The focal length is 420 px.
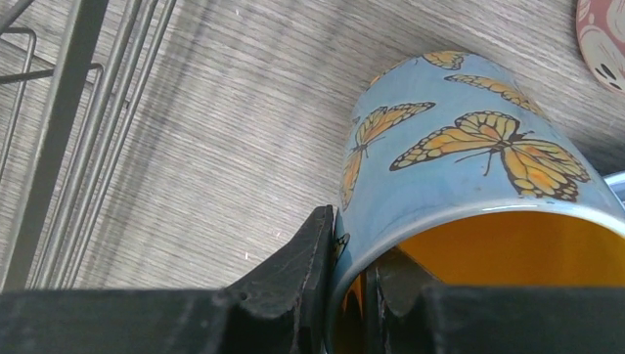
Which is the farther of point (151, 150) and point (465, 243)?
point (151, 150)

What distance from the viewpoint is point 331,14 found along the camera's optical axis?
0.636 ft

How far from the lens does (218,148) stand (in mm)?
222

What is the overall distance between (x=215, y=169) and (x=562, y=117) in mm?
177

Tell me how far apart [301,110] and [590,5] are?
134 mm

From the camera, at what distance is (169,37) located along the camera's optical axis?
207mm

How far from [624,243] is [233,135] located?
173mm

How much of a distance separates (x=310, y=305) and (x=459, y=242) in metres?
0.08

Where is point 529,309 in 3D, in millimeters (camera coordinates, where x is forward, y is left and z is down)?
(31, -17, 10)

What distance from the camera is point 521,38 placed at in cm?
18.6

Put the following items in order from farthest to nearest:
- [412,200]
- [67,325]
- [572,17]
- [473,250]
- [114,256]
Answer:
[114,256] > [572,17] > [473,250] > [412,200] > [67,325]

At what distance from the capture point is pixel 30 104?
22.7cm

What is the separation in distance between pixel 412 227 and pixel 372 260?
0.01 m

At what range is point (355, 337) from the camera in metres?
0.11

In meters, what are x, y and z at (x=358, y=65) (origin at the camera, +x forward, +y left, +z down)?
(0.200, -0.022, -0.053)

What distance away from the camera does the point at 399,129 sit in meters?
0.12

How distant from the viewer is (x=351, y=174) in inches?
4.98

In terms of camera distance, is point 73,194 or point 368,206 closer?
point 368,206

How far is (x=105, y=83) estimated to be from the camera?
21.8cm

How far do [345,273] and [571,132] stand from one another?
164 millimetres

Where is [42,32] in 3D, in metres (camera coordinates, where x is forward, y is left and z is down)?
(0.214, 0.129, -0.069)

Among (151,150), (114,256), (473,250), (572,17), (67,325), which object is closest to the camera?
(67,325)

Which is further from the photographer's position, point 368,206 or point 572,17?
point 572,17
